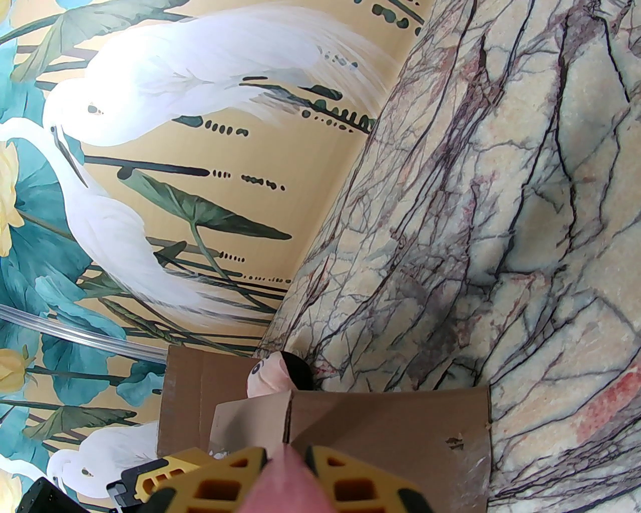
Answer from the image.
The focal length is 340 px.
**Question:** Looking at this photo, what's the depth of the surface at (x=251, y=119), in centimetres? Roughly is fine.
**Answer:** 51 centimetres

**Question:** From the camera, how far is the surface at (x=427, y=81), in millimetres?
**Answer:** 357 millimetres

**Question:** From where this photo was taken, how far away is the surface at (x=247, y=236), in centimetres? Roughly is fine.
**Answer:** 67 centimetres

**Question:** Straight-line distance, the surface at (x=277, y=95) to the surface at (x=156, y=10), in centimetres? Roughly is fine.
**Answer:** 25 centimetres

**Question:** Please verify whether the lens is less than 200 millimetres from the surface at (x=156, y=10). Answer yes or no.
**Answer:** no

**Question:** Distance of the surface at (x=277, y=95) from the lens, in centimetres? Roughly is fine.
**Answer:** 48 centimetres

